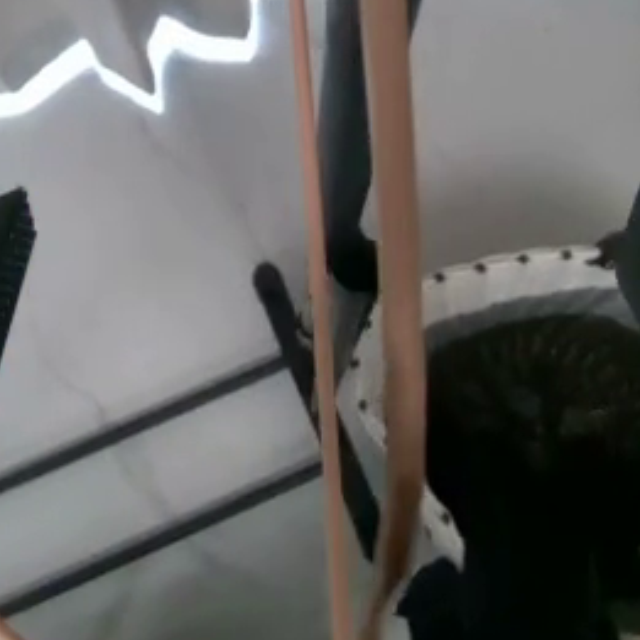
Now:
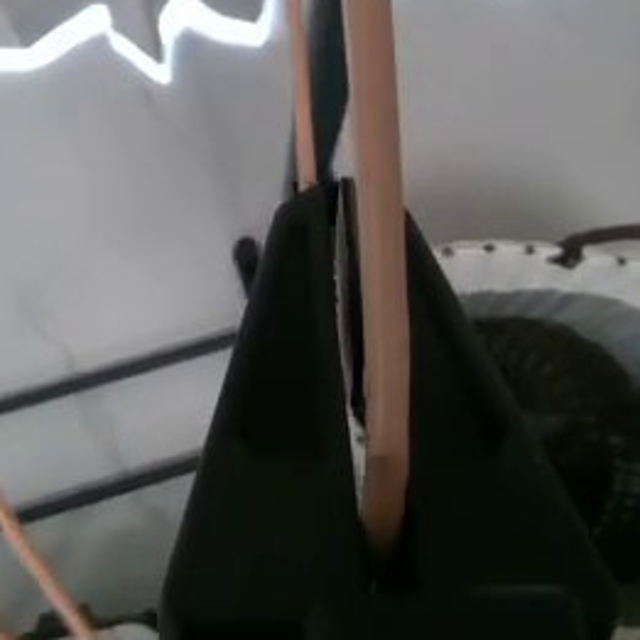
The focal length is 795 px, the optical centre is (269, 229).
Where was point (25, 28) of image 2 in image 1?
[10, 72]
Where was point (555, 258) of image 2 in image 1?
[593, 260]
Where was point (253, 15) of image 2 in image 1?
[242, 32]
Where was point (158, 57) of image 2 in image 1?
[149, 87]
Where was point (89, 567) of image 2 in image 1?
[147, 622]
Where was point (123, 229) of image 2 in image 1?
[137, 267]
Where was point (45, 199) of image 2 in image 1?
[53, 247]
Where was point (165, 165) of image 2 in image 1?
[171, 196]
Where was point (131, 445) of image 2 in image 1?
[172, 488]
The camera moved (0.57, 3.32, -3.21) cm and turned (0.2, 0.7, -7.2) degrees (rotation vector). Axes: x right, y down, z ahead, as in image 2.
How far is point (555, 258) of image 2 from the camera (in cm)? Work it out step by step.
Same point in image 1: (593, 260)
Lens distortion: small
Without the rotation = (593, 260) rotated by (-0.2, -0.7, 7.2) degrees = (575, 302)
Parallax in y = 302 - 258 = 44 px
Pixels from centre = 302 - 229 = 73 px
Depth = (focal length * move down - pixels from centre * move ahead) / parallax = (795 * 3.32 - 73 * (-3.21)) / 44 = (2639.4 - (-234.33)) / 44 = 2873.73 / 44 = 65.3 cm
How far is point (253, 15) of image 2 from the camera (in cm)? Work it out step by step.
Same point in image 1: (242, 32)
Lens distortion: small
Without the rotation = (242, 32) rotated by (-0.2, -0.7, 7.2) degrees = (257, 32)
Parallax in y = 32 - 15 = 17 px
Pixels from centre = 32 - 229 = -197 px
Depth = (focal length * move down - pixels from centre * move ahead) / parallax = (795 * 3.32 - (-197) * (-3.21)) / 17 = (2639.4 - 632.37) / 17 = 2007.03 / 17 = 118.1 cm
